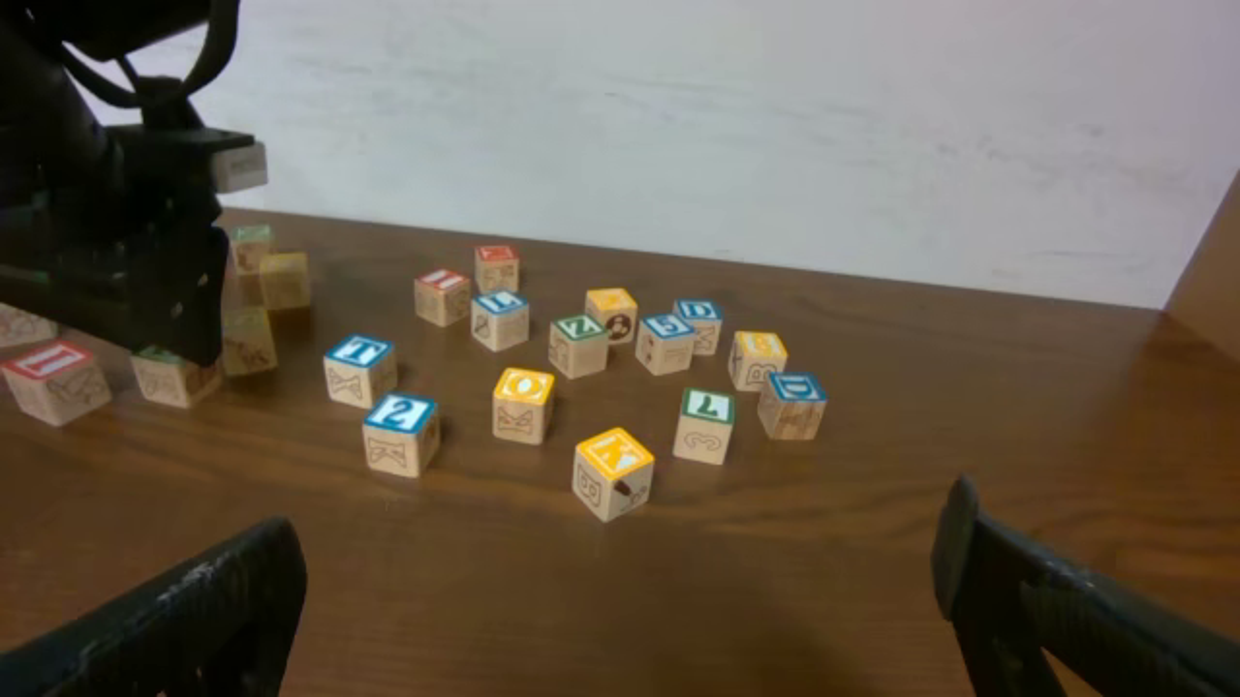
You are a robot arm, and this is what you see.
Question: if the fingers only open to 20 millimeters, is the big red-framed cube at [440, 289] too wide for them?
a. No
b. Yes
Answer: b

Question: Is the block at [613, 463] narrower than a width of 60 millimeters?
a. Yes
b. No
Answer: a

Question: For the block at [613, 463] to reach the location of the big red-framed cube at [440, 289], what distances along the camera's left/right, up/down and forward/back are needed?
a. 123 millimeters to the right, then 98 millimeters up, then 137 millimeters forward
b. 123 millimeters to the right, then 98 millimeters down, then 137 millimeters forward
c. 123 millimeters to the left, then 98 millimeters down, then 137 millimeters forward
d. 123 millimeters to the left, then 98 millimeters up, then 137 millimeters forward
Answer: d

